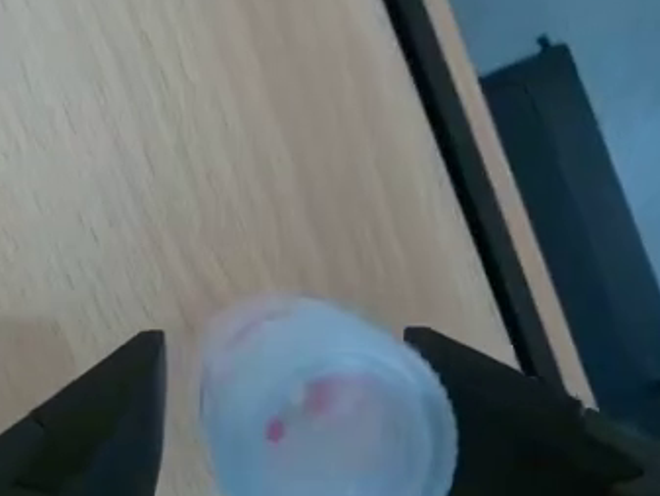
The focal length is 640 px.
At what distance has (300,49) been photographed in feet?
0.453

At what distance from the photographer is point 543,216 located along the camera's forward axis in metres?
0.565

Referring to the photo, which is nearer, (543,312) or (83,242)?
(83,242)

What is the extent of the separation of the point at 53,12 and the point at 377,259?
8.7cm

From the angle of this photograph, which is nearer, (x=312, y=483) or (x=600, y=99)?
(x=312, y=483)

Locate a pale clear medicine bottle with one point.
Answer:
(328, 424)

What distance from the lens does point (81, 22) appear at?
128 millimetres

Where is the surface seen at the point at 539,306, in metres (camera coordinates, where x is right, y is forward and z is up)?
(0.054, 0.176, -0.015)

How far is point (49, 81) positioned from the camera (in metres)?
0.126

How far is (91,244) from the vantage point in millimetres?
129

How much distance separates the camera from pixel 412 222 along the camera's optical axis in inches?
5.66

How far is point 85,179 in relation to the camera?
12.8 cm

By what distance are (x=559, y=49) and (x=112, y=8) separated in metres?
0.524

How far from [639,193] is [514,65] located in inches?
27.67

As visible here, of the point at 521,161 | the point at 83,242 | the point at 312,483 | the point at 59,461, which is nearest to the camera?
the point at 59,461

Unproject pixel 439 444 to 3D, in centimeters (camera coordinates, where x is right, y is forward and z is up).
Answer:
(1.4, 8.4, -2.5)

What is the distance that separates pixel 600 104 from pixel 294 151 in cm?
112.2

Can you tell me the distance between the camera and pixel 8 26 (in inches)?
4.90
